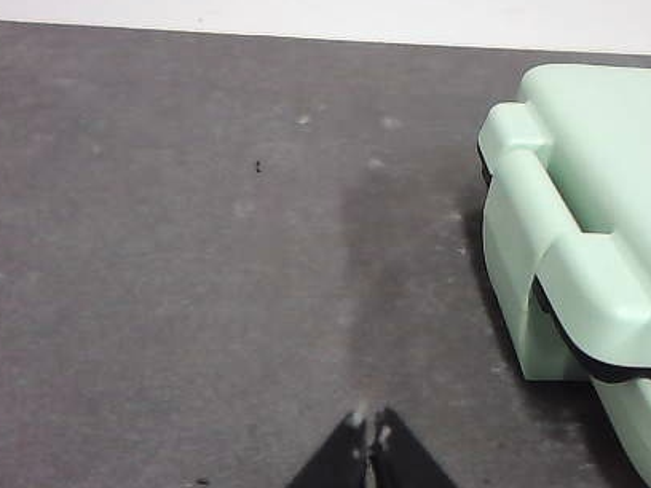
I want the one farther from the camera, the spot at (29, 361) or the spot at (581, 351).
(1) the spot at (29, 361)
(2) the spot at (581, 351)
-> (1)
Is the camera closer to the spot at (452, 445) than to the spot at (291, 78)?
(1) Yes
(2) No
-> (1)
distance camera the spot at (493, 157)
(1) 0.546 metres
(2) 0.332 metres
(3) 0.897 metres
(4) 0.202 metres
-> (2)
